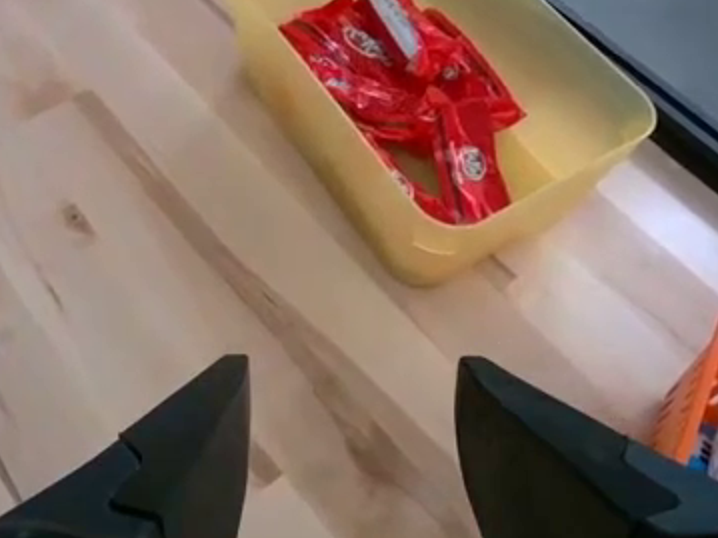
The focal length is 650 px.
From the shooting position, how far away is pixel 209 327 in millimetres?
283

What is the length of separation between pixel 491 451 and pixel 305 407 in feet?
0.615

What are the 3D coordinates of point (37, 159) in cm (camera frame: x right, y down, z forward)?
(-16.0, -5.5, 31.2)

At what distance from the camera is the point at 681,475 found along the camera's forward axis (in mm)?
71

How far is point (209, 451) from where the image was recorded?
7.1 cm

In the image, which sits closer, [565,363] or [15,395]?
[15,395]

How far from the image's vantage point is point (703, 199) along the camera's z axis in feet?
1.186

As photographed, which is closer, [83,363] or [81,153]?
[83,363]

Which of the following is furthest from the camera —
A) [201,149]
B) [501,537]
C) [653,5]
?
[653,5]

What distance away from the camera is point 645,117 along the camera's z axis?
292 millimetres

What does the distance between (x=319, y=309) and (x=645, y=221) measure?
0.586ft

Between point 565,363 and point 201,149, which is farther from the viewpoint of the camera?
point 201,149

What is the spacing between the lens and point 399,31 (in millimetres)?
334

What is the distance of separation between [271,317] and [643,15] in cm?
184.3

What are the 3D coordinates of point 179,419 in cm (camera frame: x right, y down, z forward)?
(-2.2, 1.8, 7.8)

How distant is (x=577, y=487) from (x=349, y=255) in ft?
0.799

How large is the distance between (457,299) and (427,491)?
0.090 metres

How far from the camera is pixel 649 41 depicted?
175.1cm

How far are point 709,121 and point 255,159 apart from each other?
9.63 inches

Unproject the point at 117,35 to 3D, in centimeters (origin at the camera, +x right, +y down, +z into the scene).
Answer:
(-13.6, -13.2, 35.8)

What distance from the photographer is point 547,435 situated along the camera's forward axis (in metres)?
0.079

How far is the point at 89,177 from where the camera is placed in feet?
1.020

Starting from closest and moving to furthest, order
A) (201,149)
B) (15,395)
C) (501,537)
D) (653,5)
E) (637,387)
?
(501,537) < (15,395) < (637,387) < (201,149) < (653,5)
